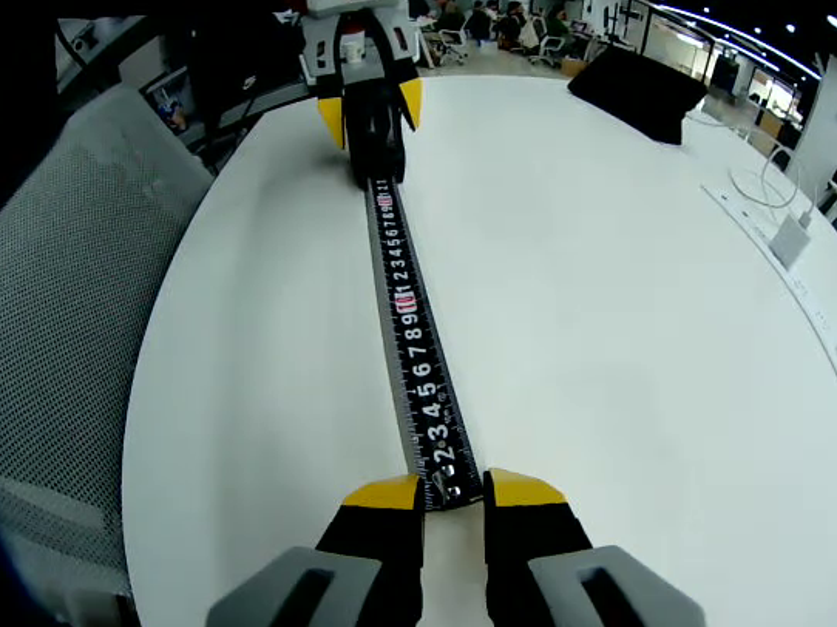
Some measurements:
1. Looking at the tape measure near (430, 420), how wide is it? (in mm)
25 millimeters
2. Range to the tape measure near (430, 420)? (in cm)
12.9 centimeters
